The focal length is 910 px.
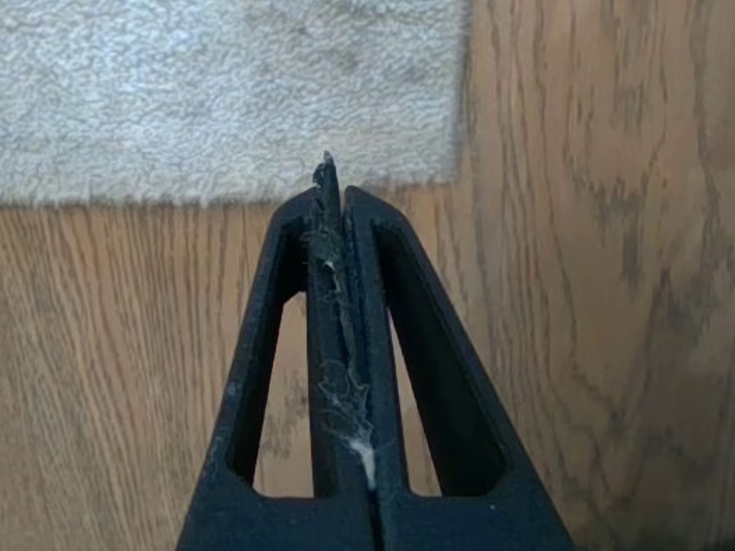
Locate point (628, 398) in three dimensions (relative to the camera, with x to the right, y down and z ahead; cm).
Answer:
(13.9, 6.7, 51.2)

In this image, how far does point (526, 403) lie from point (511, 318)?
0.054m

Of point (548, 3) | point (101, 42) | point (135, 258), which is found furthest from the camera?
point (135, 258)

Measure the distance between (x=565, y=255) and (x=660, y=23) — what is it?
119 millimetres

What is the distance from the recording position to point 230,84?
397 mm

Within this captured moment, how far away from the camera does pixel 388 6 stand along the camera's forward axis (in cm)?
39.3

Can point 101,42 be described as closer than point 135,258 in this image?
Yes

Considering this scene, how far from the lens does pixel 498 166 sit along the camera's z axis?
0.449 metres

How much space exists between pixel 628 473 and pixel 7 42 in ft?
1.324

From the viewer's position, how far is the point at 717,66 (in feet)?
1.434

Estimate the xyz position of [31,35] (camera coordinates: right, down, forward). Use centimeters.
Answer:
(-15.1, -10.8, 38.9)

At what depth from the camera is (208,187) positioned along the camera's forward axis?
0.410 m

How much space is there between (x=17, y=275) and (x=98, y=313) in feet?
0.151

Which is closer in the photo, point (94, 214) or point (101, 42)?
point (101, 42)

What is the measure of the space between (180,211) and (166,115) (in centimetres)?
6.0

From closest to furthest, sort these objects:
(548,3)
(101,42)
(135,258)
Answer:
(101,42) < (548,3) < (135,258)

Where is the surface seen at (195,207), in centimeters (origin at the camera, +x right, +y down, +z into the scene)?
(-8.6, -3.4, 44.5)

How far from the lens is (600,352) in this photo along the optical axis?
1.634 ft

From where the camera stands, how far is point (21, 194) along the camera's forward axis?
0.415 meters

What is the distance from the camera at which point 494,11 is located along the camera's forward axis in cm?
41.8

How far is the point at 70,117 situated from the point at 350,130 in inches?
5.06

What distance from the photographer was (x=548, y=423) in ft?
1.690

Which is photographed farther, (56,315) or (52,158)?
(56,315)
